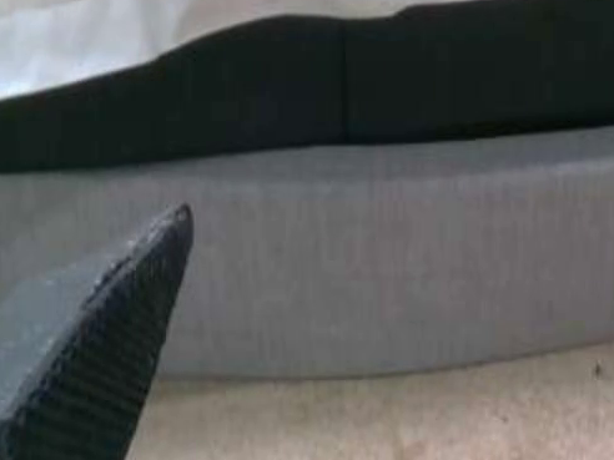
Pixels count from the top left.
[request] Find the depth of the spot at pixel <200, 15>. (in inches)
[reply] 17.1in
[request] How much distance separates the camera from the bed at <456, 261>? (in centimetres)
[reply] 56.8cm
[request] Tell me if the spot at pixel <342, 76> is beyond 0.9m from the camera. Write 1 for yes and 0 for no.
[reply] 0
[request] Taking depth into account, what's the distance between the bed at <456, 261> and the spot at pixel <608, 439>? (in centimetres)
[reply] 19.9cm
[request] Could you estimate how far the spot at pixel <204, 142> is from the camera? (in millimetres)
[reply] 554mm
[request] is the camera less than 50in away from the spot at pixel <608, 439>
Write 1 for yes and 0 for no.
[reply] 1
